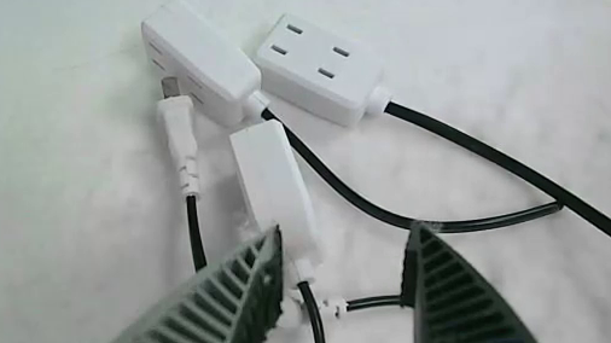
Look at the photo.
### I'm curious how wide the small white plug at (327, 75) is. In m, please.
0.029 m

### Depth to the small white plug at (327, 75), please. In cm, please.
19.1 cm

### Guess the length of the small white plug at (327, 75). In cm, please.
4.9 cm

